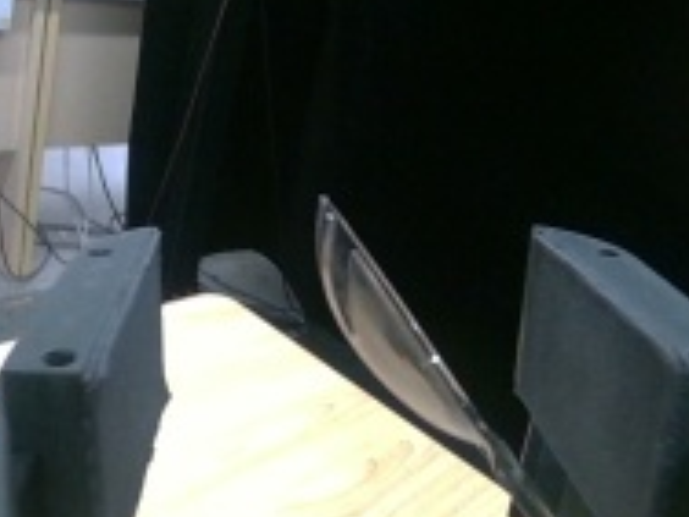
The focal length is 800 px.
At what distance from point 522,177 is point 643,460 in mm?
1257

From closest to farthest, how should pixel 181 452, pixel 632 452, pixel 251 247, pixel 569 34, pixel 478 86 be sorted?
pixel 632 452, pixel 181 452, pixel 569 34, pixel 478 86, pixel 251 247

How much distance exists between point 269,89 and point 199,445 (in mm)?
1081

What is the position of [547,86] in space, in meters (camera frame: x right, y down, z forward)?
(0.306, -0.263, 1.248)

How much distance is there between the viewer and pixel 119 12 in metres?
1.614

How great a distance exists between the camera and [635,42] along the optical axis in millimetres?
1156

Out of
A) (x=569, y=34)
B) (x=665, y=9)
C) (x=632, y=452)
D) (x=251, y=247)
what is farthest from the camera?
(x=251, y=247)

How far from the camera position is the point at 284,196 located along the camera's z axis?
5.435 feet

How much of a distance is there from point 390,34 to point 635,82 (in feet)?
1.423

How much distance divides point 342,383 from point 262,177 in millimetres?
1020

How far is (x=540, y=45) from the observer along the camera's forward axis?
1.244 m

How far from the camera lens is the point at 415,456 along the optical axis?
1.948 ft

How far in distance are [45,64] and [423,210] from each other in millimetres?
800

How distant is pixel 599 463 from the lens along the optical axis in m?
0.090

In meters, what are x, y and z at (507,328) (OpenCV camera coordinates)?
(0.267, 0.116, 1.364)

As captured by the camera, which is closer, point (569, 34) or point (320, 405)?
point (320, 405)

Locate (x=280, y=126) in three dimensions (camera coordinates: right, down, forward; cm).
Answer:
(-13.1, -26.3, 157.8)

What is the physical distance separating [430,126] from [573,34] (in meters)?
0.283

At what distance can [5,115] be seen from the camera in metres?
1.527

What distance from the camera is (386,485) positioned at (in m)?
0.557

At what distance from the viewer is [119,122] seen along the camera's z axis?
1.733 m

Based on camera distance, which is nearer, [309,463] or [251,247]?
[309,463]

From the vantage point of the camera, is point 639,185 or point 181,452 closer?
point 181,452
